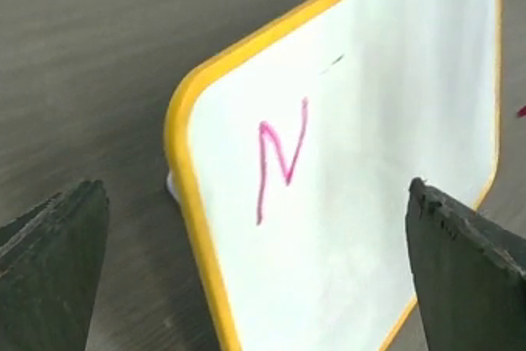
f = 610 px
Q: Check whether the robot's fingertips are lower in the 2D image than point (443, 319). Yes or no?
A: No.
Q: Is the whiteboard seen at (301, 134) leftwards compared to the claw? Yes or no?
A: no
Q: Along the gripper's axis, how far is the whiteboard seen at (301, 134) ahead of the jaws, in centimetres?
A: Something like 6.9 cm.
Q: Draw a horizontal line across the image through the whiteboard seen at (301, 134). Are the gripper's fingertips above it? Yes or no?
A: No.
